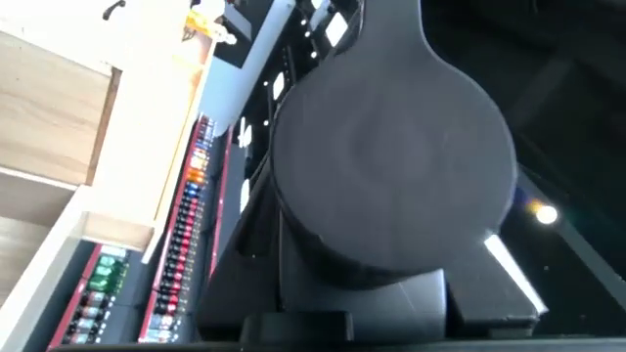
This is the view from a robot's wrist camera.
Q1. How far away from the viewer does the point at <125, 59> sit? Tell me briefly.
A1. It's about 0.556 m away.

Q2. Looking at this photo, is the point at <189, 15> farther from the camera than the point at <19, 31>?
A2. yes

Q3. For this image, determine the depth of the point at <64, 45>. Tell me briefly.
A3. 0.528 m from the camera.

Q4. Can you tell how far the point at <142, 41> is from the camera? Tell me briefly.
A4. Around 0.610 m.

Q5. How far off is the point at <189, 15> from the point at <41, 42>? Tell me briefly.
A5. That's roughly 0.746 m.

